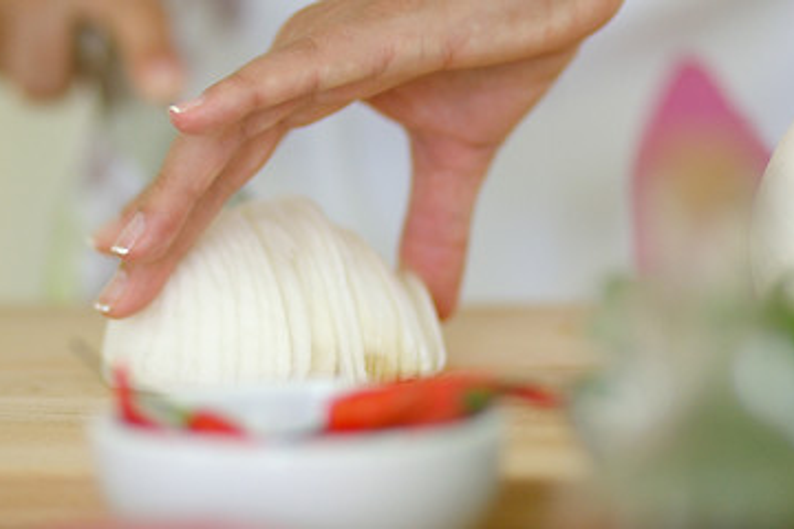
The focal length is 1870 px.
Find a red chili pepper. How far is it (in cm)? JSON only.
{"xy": [424, 402], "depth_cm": 42.1}
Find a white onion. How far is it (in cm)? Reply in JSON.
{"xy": [281, 309], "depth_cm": 56.0}
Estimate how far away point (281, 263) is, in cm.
57.1
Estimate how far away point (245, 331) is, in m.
0.559
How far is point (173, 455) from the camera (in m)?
0.401
